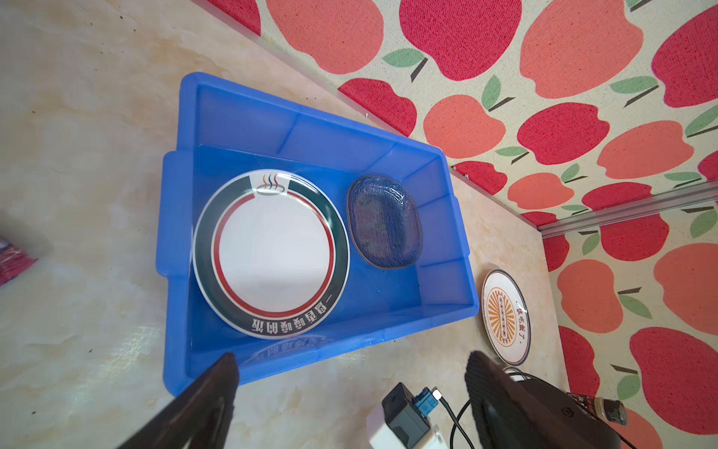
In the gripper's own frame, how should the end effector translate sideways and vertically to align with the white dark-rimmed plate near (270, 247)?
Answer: 9.4 cm to the left; 7.1 cm down
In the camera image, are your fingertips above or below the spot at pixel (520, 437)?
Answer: Above
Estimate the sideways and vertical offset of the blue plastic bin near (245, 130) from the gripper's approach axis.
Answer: 11.9 cm to the left; 4.5 cm up
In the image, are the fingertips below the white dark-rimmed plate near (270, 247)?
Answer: Yes
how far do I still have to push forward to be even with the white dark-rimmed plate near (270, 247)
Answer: About 19.0 cm
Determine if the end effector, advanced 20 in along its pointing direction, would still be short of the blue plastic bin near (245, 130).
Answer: No
